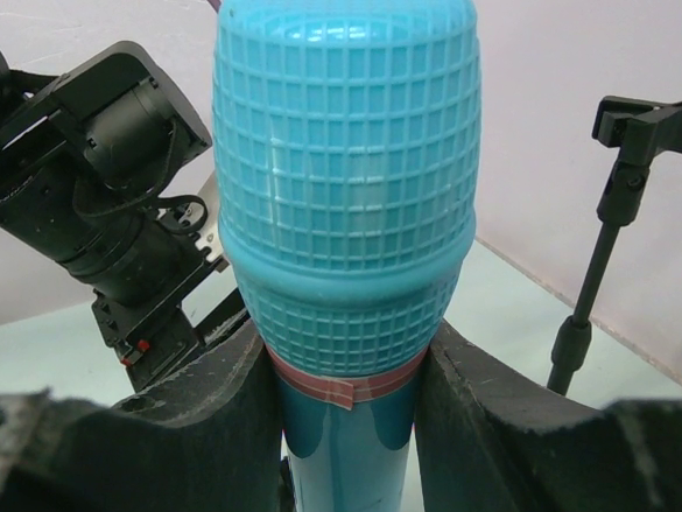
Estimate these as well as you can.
Query: Which is nearest the camera out of the surface at (346, 393) and the surface at (638, 246)?
Result: The surface at (346, 393).
Query: Depth to the surface at (250, 269), please. I need it in mm.
Result: 76 millimetres.
Query: Is the surface at (0, 318) at less than 1600 millimetres from the camera?
Result: Yes.
Query: Where along the depth axis is the surface at (21, 328), counting from the camera? I need it in mm.
Result: 606 millimetres.
Query: is the surface at (271, 461) more distant from the lens than the surface at (141, 492)
Result: Yes.
